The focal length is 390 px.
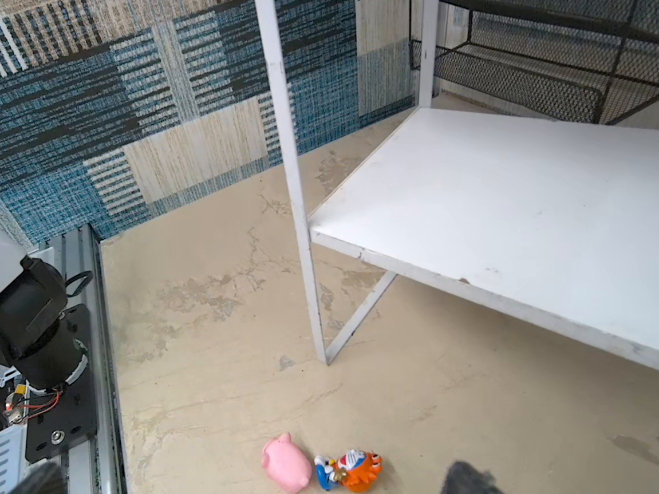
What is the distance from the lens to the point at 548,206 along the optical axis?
0.279 m

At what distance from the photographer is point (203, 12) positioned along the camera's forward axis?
0.595 metres

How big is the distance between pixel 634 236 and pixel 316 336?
22.7 centimetres

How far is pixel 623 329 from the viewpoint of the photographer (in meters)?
0.208

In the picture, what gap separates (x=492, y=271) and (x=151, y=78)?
1.914 feet

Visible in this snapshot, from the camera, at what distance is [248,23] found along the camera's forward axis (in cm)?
63.8

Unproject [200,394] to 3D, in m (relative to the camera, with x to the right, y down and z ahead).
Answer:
(-0.134, 0.143, 0.376)

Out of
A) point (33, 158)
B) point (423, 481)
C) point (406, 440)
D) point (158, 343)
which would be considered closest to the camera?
point (423, 481)

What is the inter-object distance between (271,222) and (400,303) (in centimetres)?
23.2

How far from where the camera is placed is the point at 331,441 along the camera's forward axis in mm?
336

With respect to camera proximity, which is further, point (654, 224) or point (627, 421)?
point (627, 421)

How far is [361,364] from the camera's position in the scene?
1.287ft

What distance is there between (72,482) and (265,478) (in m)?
0.187

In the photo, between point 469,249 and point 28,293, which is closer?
point 469,249

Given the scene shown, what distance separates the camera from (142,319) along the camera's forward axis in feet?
1.510

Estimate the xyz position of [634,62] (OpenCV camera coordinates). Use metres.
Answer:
(0.367, -0.212, 0.576)

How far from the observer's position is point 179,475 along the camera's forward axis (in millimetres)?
318

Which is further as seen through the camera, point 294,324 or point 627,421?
point 294,324

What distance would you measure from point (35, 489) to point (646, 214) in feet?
1.035

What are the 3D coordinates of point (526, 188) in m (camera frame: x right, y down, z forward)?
(0.129, -0.036, 0.296)

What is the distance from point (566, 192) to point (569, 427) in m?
0.177

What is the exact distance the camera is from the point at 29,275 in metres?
0.319

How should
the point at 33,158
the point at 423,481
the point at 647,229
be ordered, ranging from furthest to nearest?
the point at 33,158
the point at 423,481
the point at 647,229
